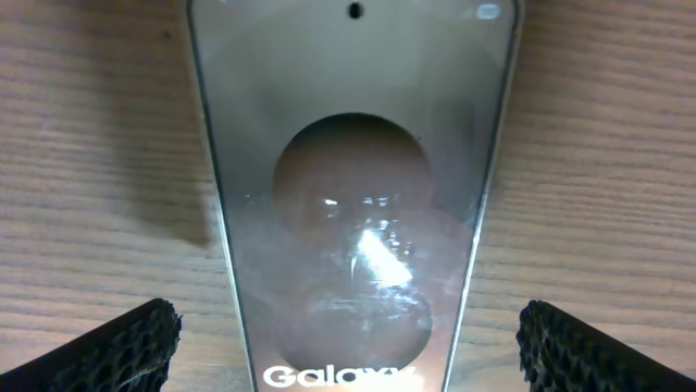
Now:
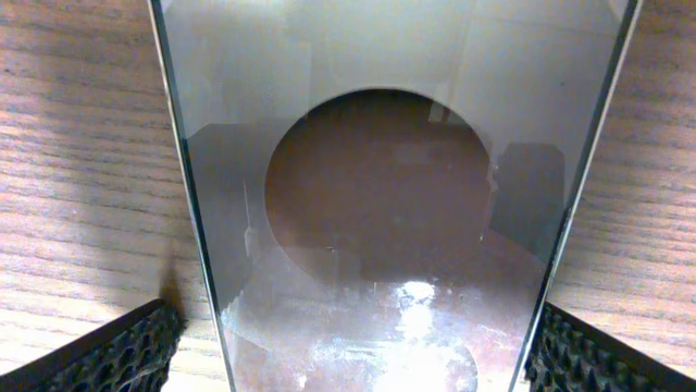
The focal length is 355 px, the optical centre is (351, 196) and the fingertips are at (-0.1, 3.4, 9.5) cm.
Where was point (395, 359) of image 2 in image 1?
[370, 307]
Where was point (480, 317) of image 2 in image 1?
[430, 271]
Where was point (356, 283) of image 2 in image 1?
[339, 250]
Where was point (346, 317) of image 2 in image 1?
[333, 276]
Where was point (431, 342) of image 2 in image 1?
[397, 292]
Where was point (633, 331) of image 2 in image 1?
[546, 279]
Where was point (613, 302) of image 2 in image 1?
[528, 258]
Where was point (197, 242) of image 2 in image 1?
[220, 224]
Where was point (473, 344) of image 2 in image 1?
[427, 292]
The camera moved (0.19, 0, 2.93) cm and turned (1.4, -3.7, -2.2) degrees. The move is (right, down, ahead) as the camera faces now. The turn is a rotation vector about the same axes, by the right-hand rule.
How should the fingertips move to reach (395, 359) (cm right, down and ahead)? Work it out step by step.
Same point in image 1: (370, 307)
Lens distortion: small
With the camera's turn undone = (370, 307) rotated by (-1.4, 3.7, 2.2) degrees = (389, 318)
Shift in y = 318 - 359 = -41 px
Pixels from centre = 318 - 196 = 122 px
Depth = (focal length · move down - pixels from centre · move ahead) / shift = (355 · 0 - 122 · 2.93) / (-41) = (0 - 357.46) / (-41) = -357.46 / (-41) = 8.7 cm
Right of the camera = (x - centre x) · depth / focal length = (395 - 351) · 8.7 / 355 = 1.1 cm
Down from the camera = (y - centre y) · depth / focal length = (359 - 196) · 8.7 / 355 = 4.0 cm
Offset = (right, down, depth) - fingertips = (1.1, 4.0, 8.7) - (-0.1, 3.4, 9.5) = (1.2, 0.6, -0.8) cm
Between the fingers? yes
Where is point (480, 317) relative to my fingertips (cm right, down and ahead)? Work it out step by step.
Same point in image 1: (430, 271)
Lens distortion: small
With the camera's turn undone = (430, 271) rotated by (-1.4, 3.7, 2.2) degrees = (452, 285)
Shift in y = 285 - 317 = -32 px
Pixels from centre = 285 - 196 = 89 px
Depth = (focal length · move down - pixels from centre · move ahead) / shift = (355 · 0 - 89 · 2.93) / (-32) = (0 - 260.77) / (-32) = -260.77 / (-32) = 8.1 cm
Right of the camera = (x - centre x) · depth / focal length = (480 - 351) · 8.1 / 355 = 2.9 cm
Down from the camera = (y - centre y) · depth / focal length = (317 - 196) · 8.1 / 355 = 2.8 cm
Offset = (right, down, depth) - fingertips = (2.9, 2.8, 8.1) - (-0.1, 3.4, 9.5) = (3.0, -0.6, -1.4) cm
Between the fingers? maybe
